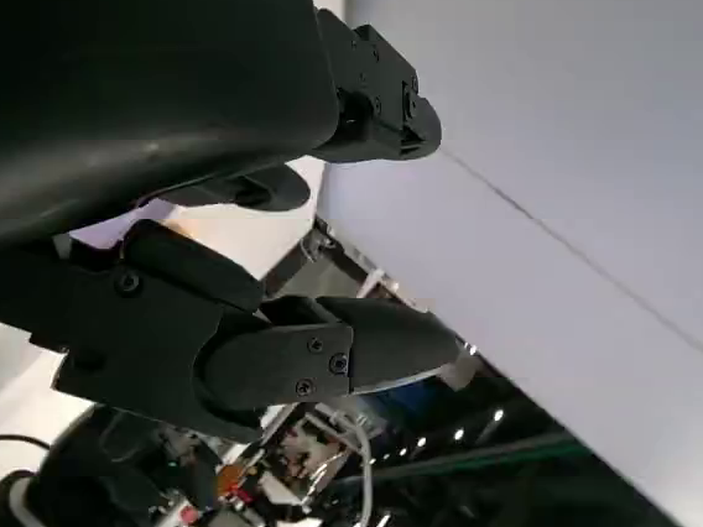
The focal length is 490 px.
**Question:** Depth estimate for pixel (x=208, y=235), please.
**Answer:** Approx. 595 mm.

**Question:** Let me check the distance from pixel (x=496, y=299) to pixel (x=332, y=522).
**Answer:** Approx. 3628 mm.

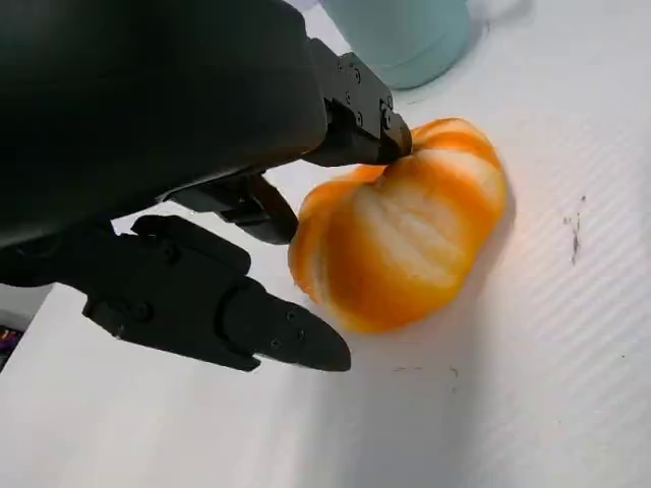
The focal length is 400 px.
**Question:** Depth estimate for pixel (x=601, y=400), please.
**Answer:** Approx. 124 mm.

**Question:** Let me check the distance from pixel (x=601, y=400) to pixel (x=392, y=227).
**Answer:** Approx. 88 mm.

